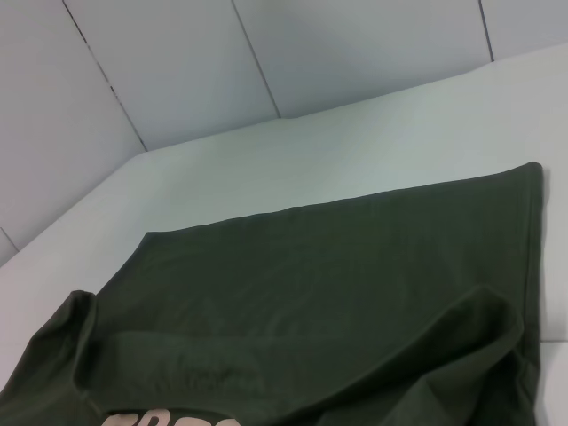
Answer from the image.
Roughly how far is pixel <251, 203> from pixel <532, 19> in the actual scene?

Around 18.8 in.

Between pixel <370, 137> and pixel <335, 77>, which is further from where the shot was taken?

Probably pixel <335, 77>.

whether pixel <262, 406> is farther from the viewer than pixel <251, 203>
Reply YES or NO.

NO

